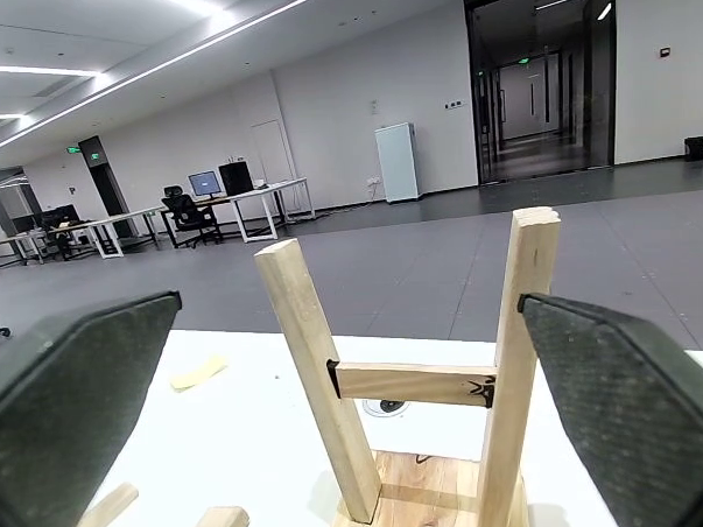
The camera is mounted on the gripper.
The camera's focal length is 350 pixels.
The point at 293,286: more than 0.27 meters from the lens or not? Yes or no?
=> No.
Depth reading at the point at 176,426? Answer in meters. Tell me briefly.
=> It's 0.455 meters away.
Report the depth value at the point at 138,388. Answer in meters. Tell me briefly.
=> About 0.079 meters from the camera.
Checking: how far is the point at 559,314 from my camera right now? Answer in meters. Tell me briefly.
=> 0.080 meters, roughly.
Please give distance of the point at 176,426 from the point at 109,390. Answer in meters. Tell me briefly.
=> Straight line: 0.465 meters.
